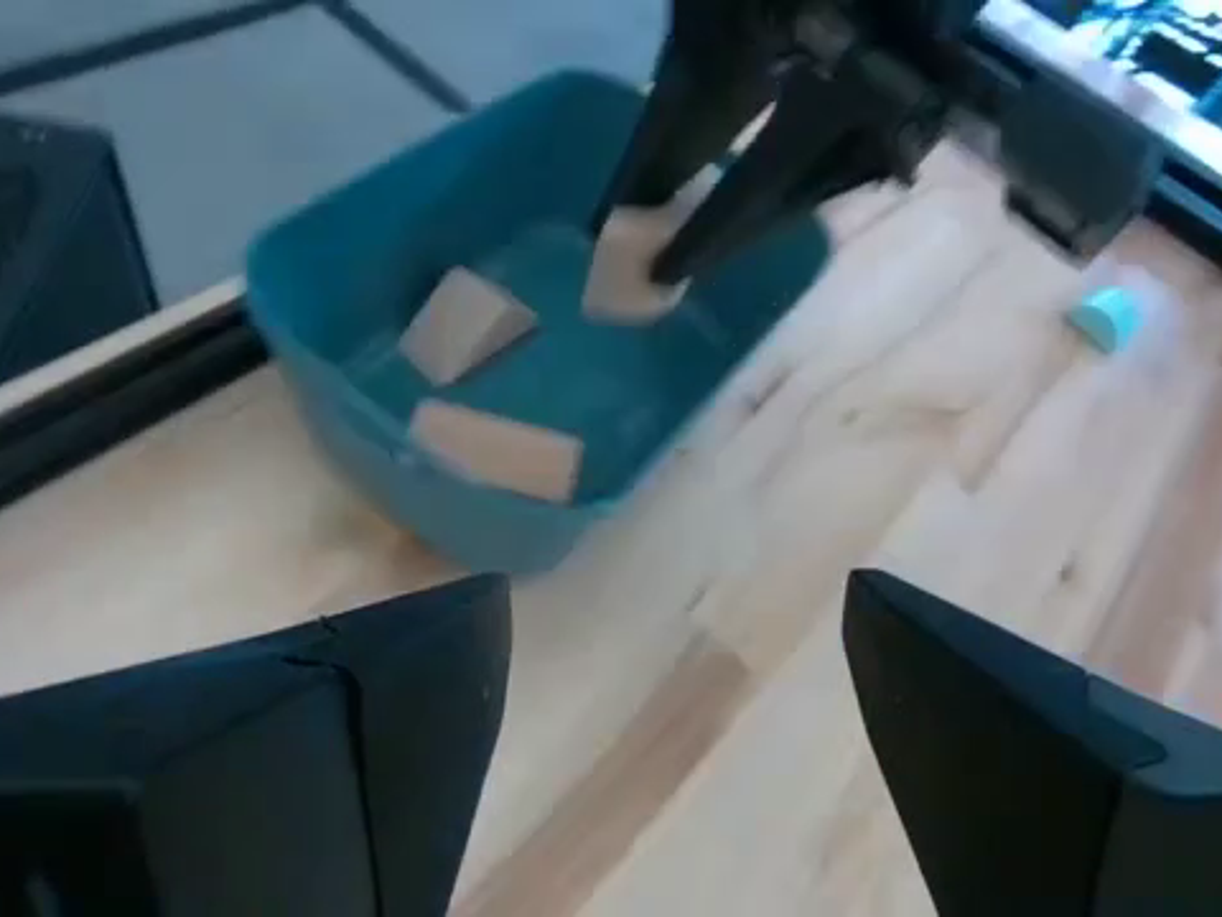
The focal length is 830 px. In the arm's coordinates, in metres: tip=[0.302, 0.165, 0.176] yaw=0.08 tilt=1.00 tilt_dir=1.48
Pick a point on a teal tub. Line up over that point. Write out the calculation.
Teal tub: at (495, 189)
Going straight down, the gripper lands at: (490, 868)
Gap right in the image ≈ -0.024 m
Gap up in the image ≈ 0.260 m
Image right, in the arm's axes = (cos(yaw), sin(yaw)) = (cos(0.08), sin(0.08)) = (0.997, 0.080)
Image up, in the arm's axes = (-sin(yaw), cos(yaw)) = (-0.080, 0.997)
Move = gap right · image right + gap up · image up = -0.024 · (0.997, 0.080) + 0.260 · (-0.080, 0.997) = (-0.045, 0.257) m
Goal = tip + move = (0.302, 0.165) + (-0.045, 0.257) = (0.257, 0.422) m
Length of the move = √((-0.045)² + 0.257²) = 0.261 m
Lined up to begin with (within 0.02 m)? 0.261 ≥ 0.02, so no
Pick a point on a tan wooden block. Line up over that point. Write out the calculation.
Tan wooden block: at (472, 319)
Going straight down, the gripper lands at: (490, 868)
Gap right in the image ≈ -0.026 m
Gap up in the image ≈ 0.199 m
Image right, in the arm's axes = (cos(yaw), sin(yaw)) = (cos(0.08), sin(0.08)) = (0.997, 0.080)
Image up, in the arm's axes = (-sin(yaw), cos(yaw)) = (-0.080, 0.997)
Move = gap right · image right + gap up · image up = -0.026 · (0.997, 0.080) + 0.199 · (-0.080, 0.997) = (-0.042, 0.196) m
Goal = tip + move = (0.302, 0.165) + (-0.042, 0.196) = (0.260, 0.361) m
Length of the move = √((-0.042)² + 0.196²) = 0.200 m
Lined up to begin with (within 0.02 m)? 0.200 ≥ 0.02, so no
